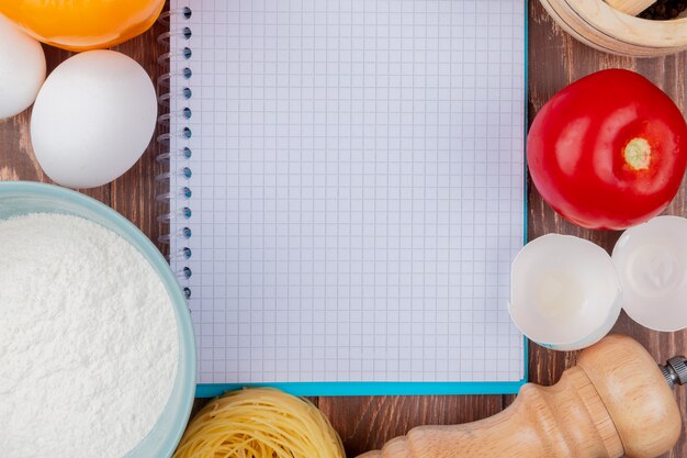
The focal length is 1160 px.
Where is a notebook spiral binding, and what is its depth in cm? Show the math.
Position in the image: (167, 136)
Edge pixels: (173, 11), (187, 297)
Apparent span = √((187 - 173)² + (297 - 11)²) = 286 px
Physical span ≈ 11.8 cm
Distance = focal length · physical span / apparent span = 1160 · 11.8 / 286 = 47.9 cm
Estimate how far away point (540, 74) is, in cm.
48.9
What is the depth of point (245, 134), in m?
0.483
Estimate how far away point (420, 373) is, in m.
0.490
